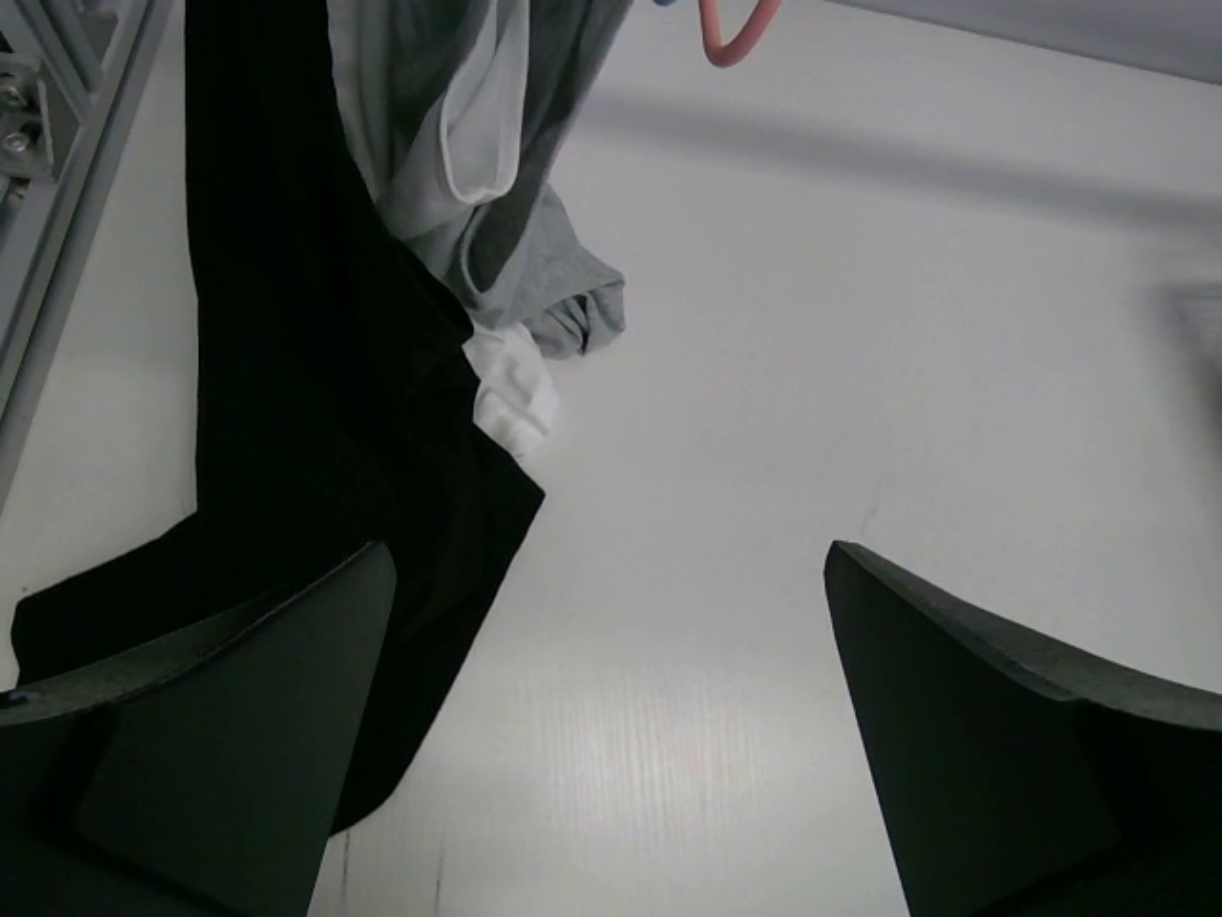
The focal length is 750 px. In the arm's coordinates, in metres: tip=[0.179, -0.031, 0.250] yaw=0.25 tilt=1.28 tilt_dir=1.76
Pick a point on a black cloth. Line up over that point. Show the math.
Black cloth: pixel (289, 383)
Where the gripper would land: (515, 689)
Gap right in the picture ≈ -0.118 m
Gap up in the picture ≈ 0.132 m
Picture right, in the arm's axes = (cos(yaw), sin(yaw)) = (cos(0.25), sin(0.25)) = (0.969, 0.247)
Picture up, in the arm's axes = (-sin(yaw), cos(yaw)) = (-0.247, 0.969)
Move = gap right * picture right + gap up * picture up = -0.118 * (0.969, 0.247) + 0.132 * (-0.247, 0.969) = (-0.147, 0.099) m
Goal = tip + move = (0.179, -0.031) + (-0.147, 0.099) = (0.032, 0.068) m
Length of the move = sqrt((-0.147)^2 + 0.099^2) = 0.177 m
Lined up before the move (within 0.02 m)? 0.177 >= 0.02, so no
